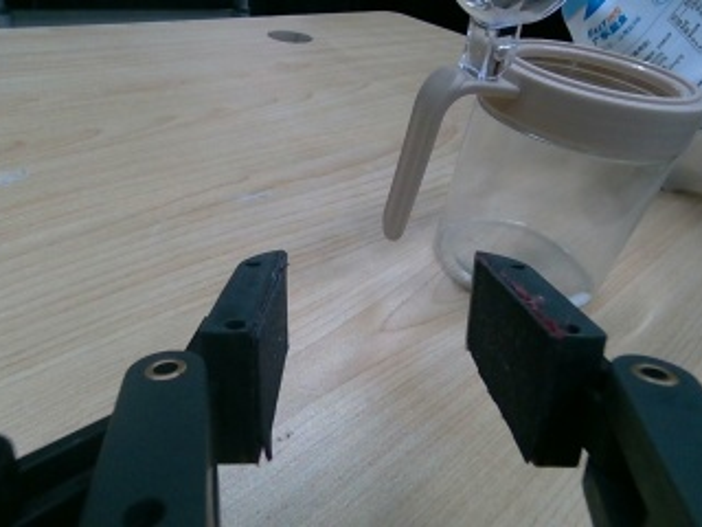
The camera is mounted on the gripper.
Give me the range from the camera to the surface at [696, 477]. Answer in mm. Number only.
52

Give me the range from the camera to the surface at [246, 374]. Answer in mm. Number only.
75

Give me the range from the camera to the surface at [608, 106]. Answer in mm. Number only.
186

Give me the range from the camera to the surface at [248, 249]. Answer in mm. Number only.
277

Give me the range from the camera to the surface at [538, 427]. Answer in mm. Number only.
79

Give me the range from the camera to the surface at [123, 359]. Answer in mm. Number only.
204

